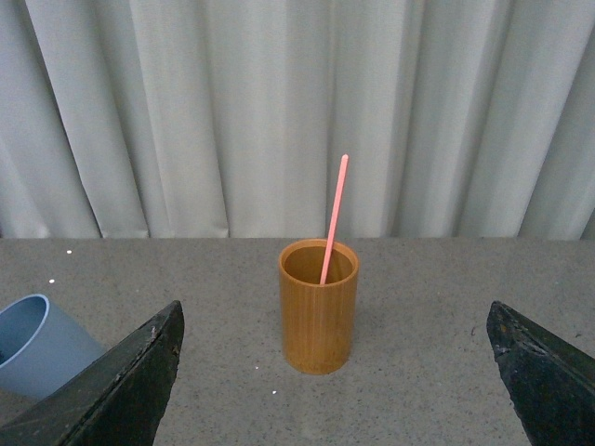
<question>How far does the arm still need to advance before the fingertips are even with the pink chopstick @ (346, 157) (inches)? A rough figure will do. Format: JSON</question>
<answer>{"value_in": 12}</answer>
<question>Is the pink chopstick @ (346, 157) left or right of the robot hand? Format: JSON</question>
<answer>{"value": "right"}</answer>
